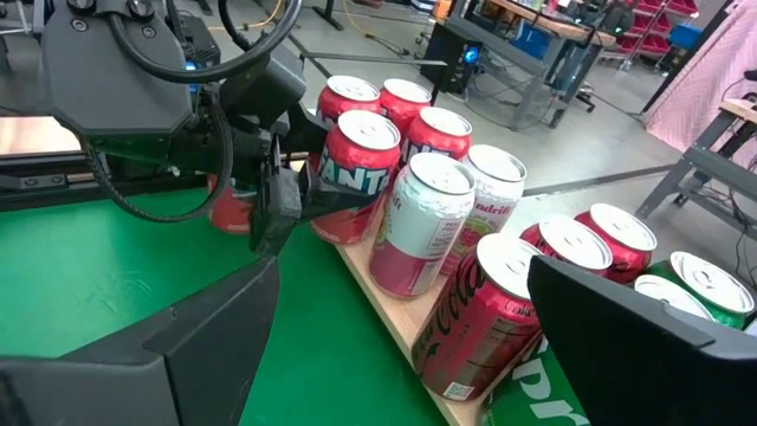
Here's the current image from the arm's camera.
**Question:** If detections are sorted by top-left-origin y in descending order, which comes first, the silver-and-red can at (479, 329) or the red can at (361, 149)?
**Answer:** the silver-and-red can

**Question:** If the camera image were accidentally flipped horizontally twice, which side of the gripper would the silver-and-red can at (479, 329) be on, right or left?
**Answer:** right

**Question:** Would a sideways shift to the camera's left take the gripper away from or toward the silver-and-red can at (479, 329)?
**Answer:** away from

